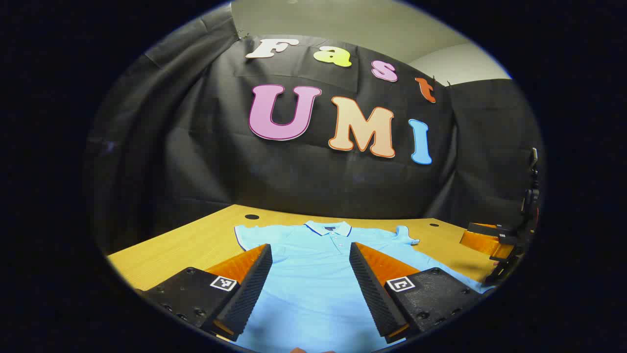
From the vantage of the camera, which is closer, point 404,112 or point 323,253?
point 323,253

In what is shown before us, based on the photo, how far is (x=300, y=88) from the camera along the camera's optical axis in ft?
1.999

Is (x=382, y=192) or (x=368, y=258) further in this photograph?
(x=382, y=192)

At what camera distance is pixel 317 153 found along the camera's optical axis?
0.641m

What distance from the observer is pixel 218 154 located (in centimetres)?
58.5

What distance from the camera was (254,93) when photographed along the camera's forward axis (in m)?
0.588

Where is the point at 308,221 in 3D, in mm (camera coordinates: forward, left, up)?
(578, 20, -177)

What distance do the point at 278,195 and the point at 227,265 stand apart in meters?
0.565

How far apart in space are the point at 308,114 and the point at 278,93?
0.192 metres

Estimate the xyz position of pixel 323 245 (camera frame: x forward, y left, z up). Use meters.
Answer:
(0.370, -0.024, -0.189)

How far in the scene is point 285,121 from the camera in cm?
61.2

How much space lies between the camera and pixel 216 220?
40.9cm

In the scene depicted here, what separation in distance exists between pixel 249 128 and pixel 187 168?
1.172 ft

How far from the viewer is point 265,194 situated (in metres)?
0.646

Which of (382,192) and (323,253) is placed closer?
(323,253)

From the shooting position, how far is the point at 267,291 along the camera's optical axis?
0.550 feet

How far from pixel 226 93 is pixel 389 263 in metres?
0.857

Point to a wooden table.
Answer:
(186, 245)

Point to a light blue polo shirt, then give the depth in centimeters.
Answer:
(313, 274), 23.2 centimeters
